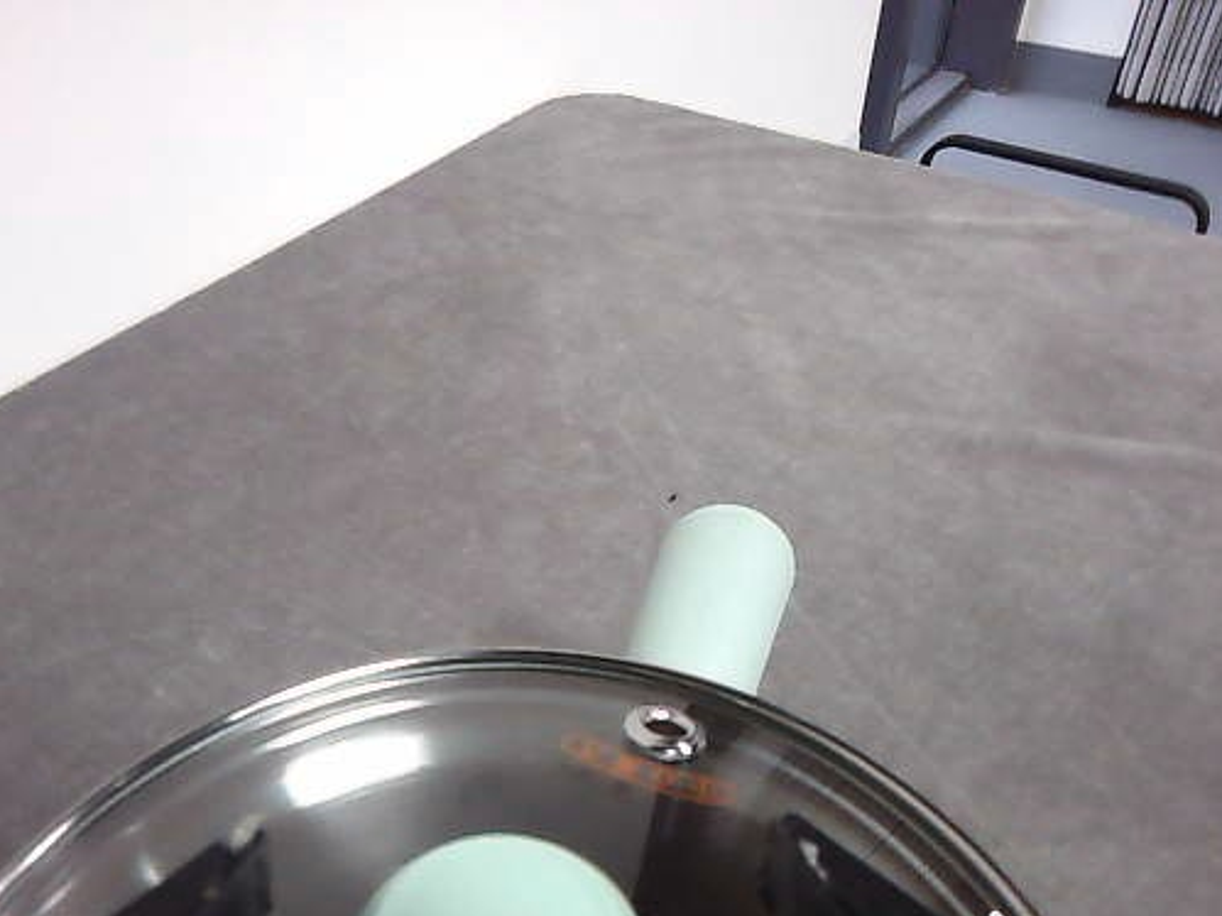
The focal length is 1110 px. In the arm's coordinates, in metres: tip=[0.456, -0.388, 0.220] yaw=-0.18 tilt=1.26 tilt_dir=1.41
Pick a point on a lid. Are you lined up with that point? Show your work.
Lid: pixel (662, 772)
Going straight down, the gripper lands at: (529, 856)
Error right in the picture ≈ 0.020 m
Error up in the picture ≈ 0.049 m
Picture right, in the arm's axes = (cos(yaw), sin(yaw)) = (cos(-0.18), sin(-0.18)) = (0.984, -0.179)
Picture up, in the arm's axes = (-sin(yaw), cos(yaw)) = (0.179, 0.984)
Move = error right × picture right + error up × picture up = 0.020 × (0.984, -0.179) + 0.049 × (0.179, 0.984) = (0.028, 0.045) m
Goal = tip + move = (0.456, -0.388) + (0.028, 0.045) = (0.484, -0.343) m
Distance to move = √(0.028² + 0.045²) = 0.053 m
Lined up (within 0.02 m)? 0.053 ≥ 0.02, so no
